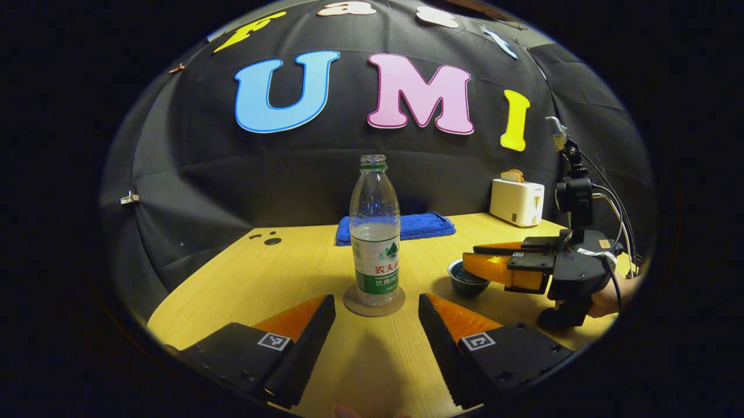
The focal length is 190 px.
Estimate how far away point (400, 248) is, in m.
0.442
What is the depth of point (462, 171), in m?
0.584
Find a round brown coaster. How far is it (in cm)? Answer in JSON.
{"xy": [357, 308], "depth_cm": 23.7}
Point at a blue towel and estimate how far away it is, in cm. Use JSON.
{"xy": [425, 225], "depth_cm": 52.2}
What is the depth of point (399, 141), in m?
0.503
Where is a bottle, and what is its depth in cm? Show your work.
Location: (373, 208)
Edges: (350, 231), (399, 231)
Span in pixels = 399 - 350 = 49 px
Actual span: about 5.6 cm
Distance = focal length * actual span / span in pixels = 190 * 5.6 / 49 = 21.7 cm
